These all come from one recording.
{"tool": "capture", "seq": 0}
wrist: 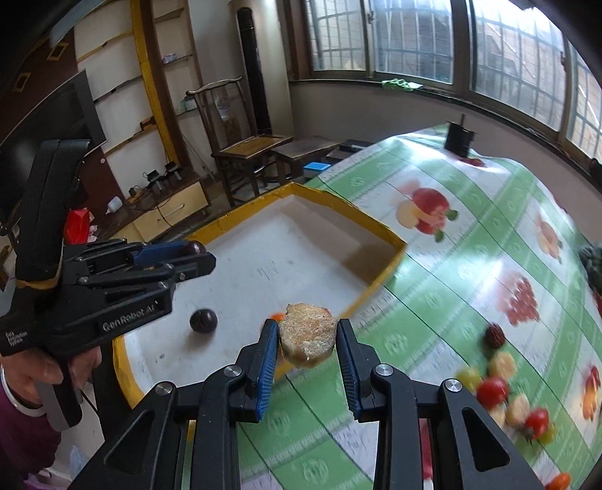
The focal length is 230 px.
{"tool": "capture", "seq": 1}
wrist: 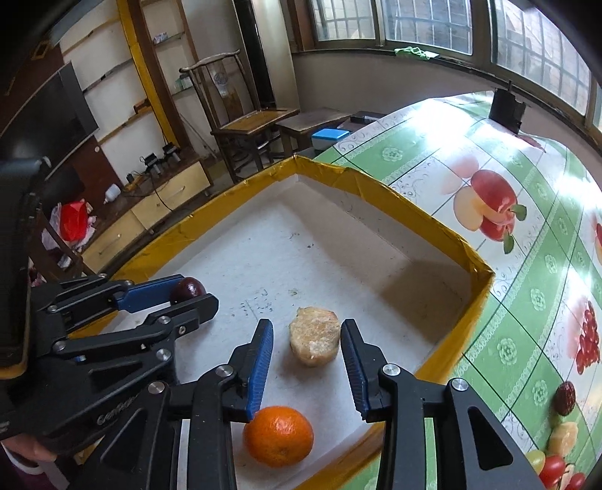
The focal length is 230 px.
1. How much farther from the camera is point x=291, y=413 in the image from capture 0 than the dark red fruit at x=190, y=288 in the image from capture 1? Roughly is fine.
0.02 metres
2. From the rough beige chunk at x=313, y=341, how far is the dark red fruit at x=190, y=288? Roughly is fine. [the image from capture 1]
0.09 metres
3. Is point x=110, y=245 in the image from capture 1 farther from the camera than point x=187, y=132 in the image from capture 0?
no
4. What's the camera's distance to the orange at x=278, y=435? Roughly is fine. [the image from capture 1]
0.09 metres
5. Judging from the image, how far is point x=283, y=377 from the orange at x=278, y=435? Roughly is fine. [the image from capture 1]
0.04 metres
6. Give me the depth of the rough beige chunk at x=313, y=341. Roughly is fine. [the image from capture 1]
0.11 metres
